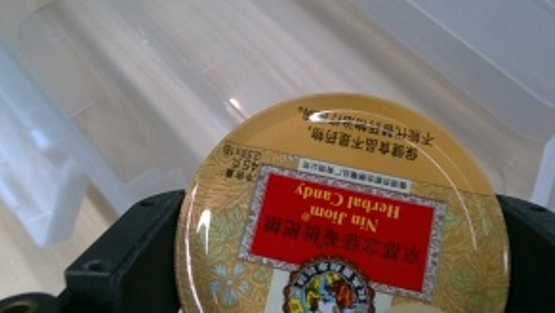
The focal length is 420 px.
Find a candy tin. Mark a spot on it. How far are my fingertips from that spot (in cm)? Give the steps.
Where the fingertips would meet: pixel (325, 209), depth ≈ 11.2 cm
Candy tin: pixel (342, 275), depth ≈ 7.8 cm
Ahead = object depth − fingertip depth = 7.8 − 11.2 = -3.4 cm
Right of the fingertips ≈ 0.0 cm
Down from the fingertips ≈ 1.1 cm
Straight-line distance = √(ahead² + right² + down²) = √((-3.4)² + 0.0² + 1.1²) = 3.6 cm
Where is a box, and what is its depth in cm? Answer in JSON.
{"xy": [128, 54], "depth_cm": 27.6}
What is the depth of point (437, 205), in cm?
8.1
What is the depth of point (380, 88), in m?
0.273
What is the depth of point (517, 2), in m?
0.311
